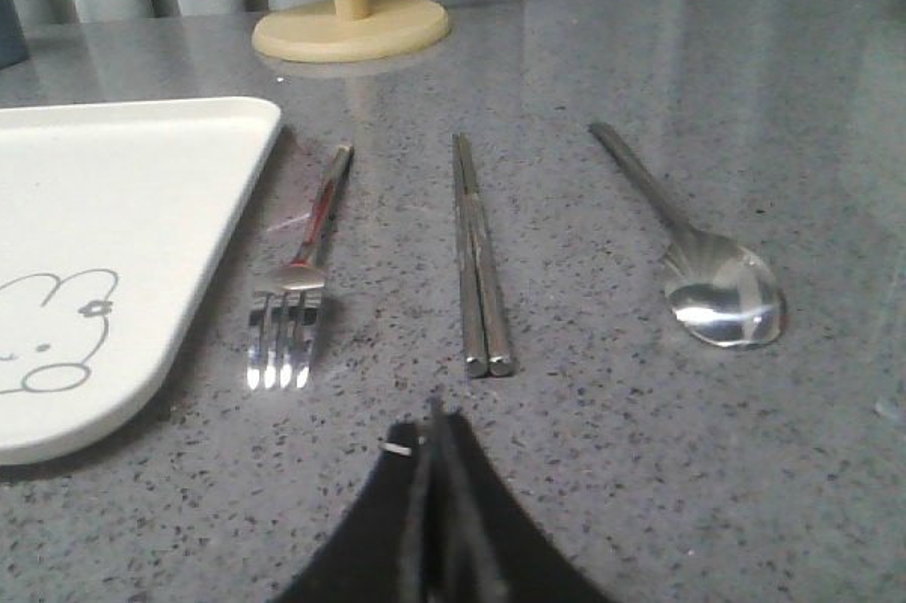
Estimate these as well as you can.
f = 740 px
1. Sliding the spoon at (695, 254) straight sideways in the image until it meets the silver fork at (299, 276), which direction would it travel: right or left?
left
2. Suppose the spoon at (695, 254) got nudged directly away from the silver fork at (299, 276). Would it move to the right or left in the image?
right
